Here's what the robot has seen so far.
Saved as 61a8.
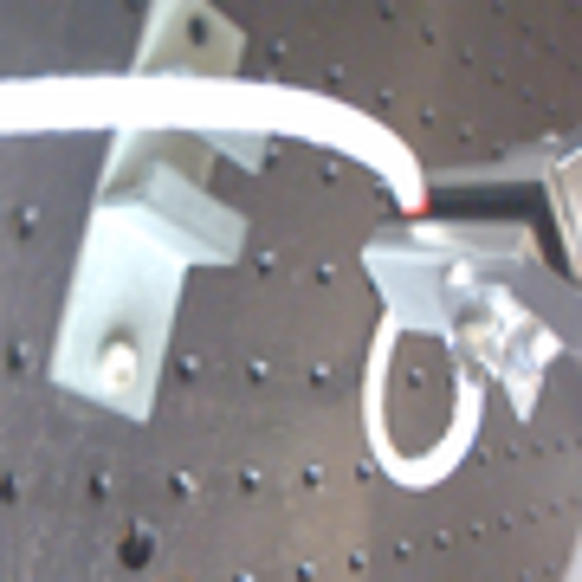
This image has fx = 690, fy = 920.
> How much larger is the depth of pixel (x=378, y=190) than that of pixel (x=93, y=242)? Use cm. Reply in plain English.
Estimated 7.3cm.
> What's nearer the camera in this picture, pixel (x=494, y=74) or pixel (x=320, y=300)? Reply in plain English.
Pixel (x=320, y=300), it seems.
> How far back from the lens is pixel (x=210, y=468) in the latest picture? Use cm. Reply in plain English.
Depth: 19.4cm.
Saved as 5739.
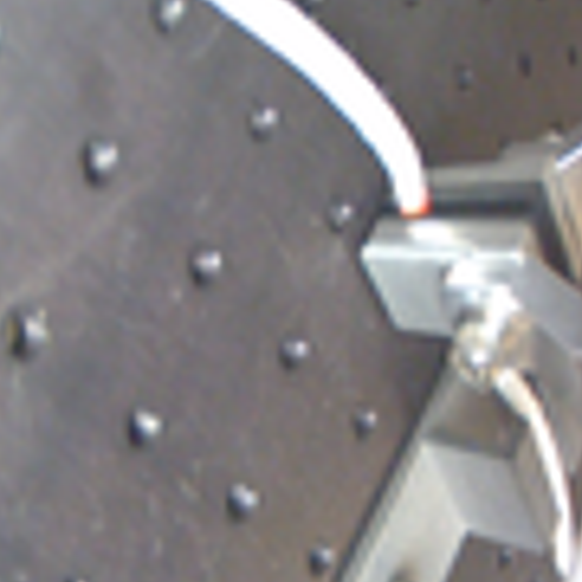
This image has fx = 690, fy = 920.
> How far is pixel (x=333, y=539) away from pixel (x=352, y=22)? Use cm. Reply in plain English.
approx 8.4cm
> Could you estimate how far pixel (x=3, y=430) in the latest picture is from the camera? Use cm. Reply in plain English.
Looks like 9.8cm.
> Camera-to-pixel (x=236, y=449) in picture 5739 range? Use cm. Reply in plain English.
Its depth is about 12.7cm.
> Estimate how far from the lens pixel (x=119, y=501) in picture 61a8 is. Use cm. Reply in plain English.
Depth: 17.5cm.
